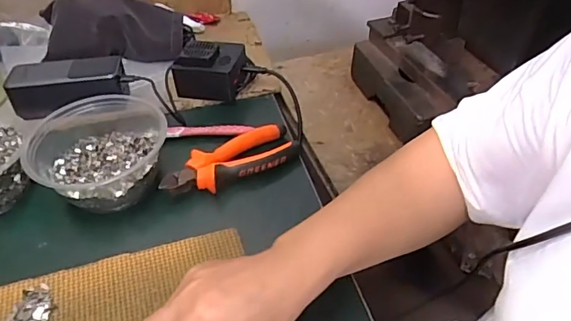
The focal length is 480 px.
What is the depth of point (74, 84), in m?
0.568
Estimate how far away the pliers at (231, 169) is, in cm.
51.1
